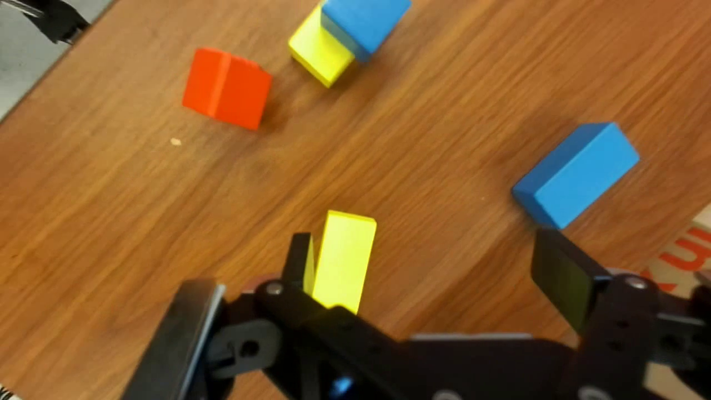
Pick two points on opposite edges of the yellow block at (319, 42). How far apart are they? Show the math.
True size ≈ 3.0 cm
Edge pixels: (300, 25), (346, 67)
Size in pixels = √((346 - 300)² + (67 - 25)²) = 62 px
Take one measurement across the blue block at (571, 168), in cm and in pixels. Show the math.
True size ≈ 3.7 cm
Edge pixels: (554, 149), (598, 197)
Size in pixels = √((598 - 554)² + (197 - 149)²) = 65 px
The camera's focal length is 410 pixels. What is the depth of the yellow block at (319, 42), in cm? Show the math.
Distance = focal length × true size / size in pixels = 410 × 3.0 / 62 = 19.8 cm
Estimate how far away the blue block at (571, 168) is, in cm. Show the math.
Distance = focal length × true size / size in pixels = 410 × 3.7 / 65 = 23.3 cm
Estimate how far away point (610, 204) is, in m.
0.263
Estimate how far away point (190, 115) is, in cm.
23.0
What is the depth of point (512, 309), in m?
0.269
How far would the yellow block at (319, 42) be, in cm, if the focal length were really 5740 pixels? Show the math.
Distance = focal length × true size / size in pixels = 5740 × 3.0 / 62 = 277.7 cm
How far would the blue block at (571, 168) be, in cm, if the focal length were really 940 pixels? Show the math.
Distance = focal length × true size / size in pixels = 940 × 3.7 / 65 = 53.5 cm
